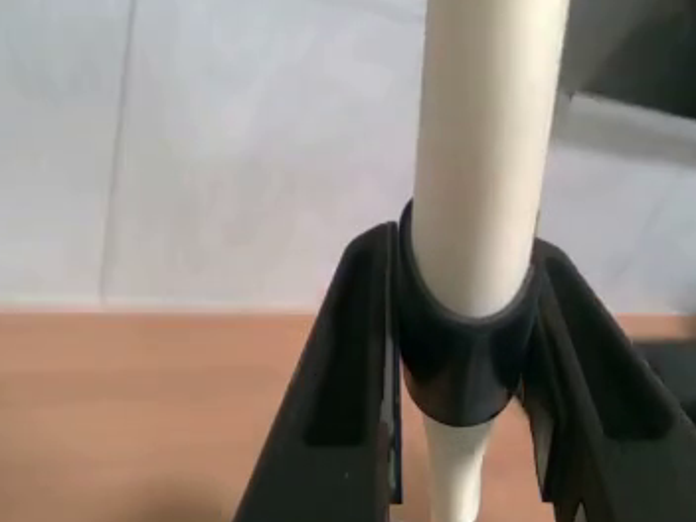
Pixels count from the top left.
**Question:** Which lies at the greater depth: the spot at [566, 204] or the spot at [68, 129]?
**Answer:** spot at [566, 204]

**Question:** Which lies at the greater depth: the spot at [275, 341] or the spot at [131, 40]?
**Answer:** spot at [275, 341]

**Question:** From where this photo was taken, how far away is the spot at [327, 250] (cm)? Just the number.
**Answer:** 80.7

**Question:** What is the depth value of the spot at [236, 173] (cm)? Just the number.
**Answer:** 70.5

**Question:** Let me check the distance from the spot at [275, 341] to the spot at [301, 139]. I need it in cm. Just the number.
**Answer:** 25.0

**Question:** Along the viewing direction, how far away is the spot at [301, 139] (cm)? Just the number.
**Answer:** 70.3

**Question:** For the log: distance between the spot at [327, 250] and the spot at [68, 129] (cm)? Just the number.
**Answer:** 31.5

**Question:** Based on this photo, what's the distance between the spot at [566, 204] and the spot at [236, 173] (cm)? Just the number.
**Answer:** 46.8

